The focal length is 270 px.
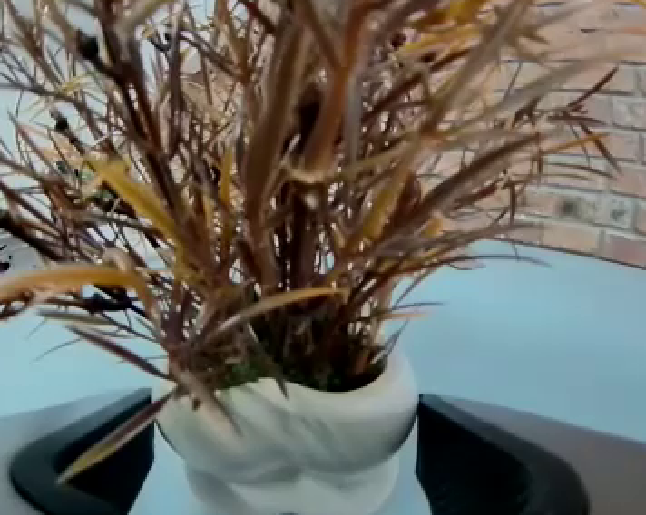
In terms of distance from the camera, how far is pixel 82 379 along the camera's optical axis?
0.515ft

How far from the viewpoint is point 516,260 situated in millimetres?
392

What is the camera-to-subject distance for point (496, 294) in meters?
0.293

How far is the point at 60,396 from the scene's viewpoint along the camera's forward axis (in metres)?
0.136

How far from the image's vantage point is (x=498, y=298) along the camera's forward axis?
28.4cm

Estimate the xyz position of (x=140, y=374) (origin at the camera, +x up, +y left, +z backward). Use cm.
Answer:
(-9.2, 14.0, -17.3)

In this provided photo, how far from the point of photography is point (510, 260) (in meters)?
0.396

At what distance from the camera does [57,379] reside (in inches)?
5.90

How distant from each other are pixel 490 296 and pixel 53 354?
1.518 ft

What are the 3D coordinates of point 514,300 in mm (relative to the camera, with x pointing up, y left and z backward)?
(-45, -213, -278)

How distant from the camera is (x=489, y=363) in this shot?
0.187m

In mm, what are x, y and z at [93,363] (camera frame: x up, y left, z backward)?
(-93, 196, -177)

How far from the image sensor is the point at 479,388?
164mm
